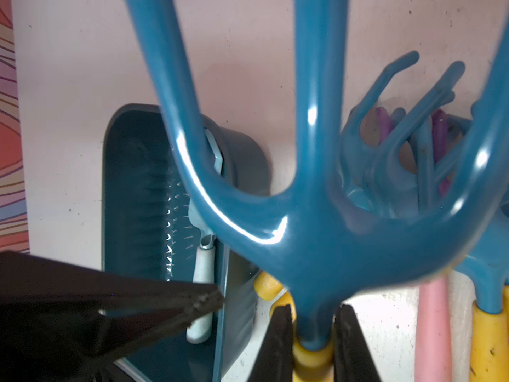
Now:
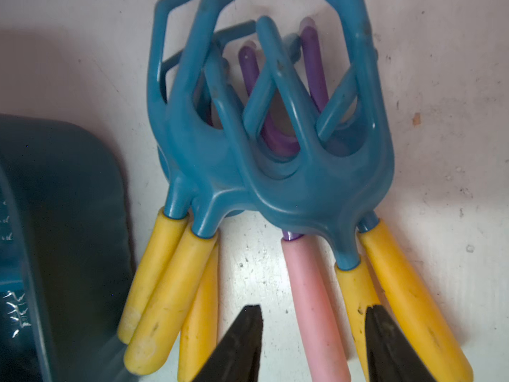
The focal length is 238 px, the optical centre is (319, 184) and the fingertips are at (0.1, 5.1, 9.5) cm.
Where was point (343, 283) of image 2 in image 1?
[482, 323]
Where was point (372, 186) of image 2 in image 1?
out of view
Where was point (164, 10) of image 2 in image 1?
[390, 72]
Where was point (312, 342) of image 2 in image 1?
[429, 362]
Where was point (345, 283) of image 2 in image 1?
[484, 324]
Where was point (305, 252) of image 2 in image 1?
[442, 284]
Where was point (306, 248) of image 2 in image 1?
[443, 281]
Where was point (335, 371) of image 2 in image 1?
out of view
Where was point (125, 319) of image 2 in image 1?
[263, 279]
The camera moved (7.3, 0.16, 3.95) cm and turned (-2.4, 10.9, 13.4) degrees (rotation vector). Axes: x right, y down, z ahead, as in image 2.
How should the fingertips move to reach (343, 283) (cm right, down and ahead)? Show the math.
Same point in image 1: (482, 323)
Lens distortion: small
With the camera's turn undone = (482, 323) rotated by (2.4, -10.9, -13.4) degrees = (443, 265)
Disparity in x = 443 - 343 = 100 px
Pixels from centre = 443 - 319 = 124 px
Depth = (focal length * move right - pixels from centre * move ahead) / disparity = (238 * 7.3 - 124 * 3.95) / 100 = (1737.4 - 489.8) / 100 = 1247.6 / 100 = 12.5 cm
Right of the camera: about 1.3 cm
Down from the camera: about 4.8 cm
Offset = (right, down, depth) - fingertips = (1.3, 4.8, 12.5) - (0.1, 5.1, 9.5) = (1.2, -0.3, 3.0) cm
If I closed now, would that point be between the fingertips? no
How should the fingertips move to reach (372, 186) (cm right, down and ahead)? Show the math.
Same point in image 1: out of view, so can't triangulate
Depth: about 11.0 cm
Right of the camera = (x - centre x) * depth / focal length = (372 - 319) * 11.0 / 238 = 2.4 cm
Down from the camera = (y - centre y) * depth / focal length = (186 - 184) * 11.0 / 238 = 0.1 cm
Offset = (right, down, depth) - fingertips = (2.4, 0.1, 11.0) - (0.1, 5.1, 9.5) = (2.3, -5.0, 1.5) cm
If I closed now, would that point be between the fingertips? no
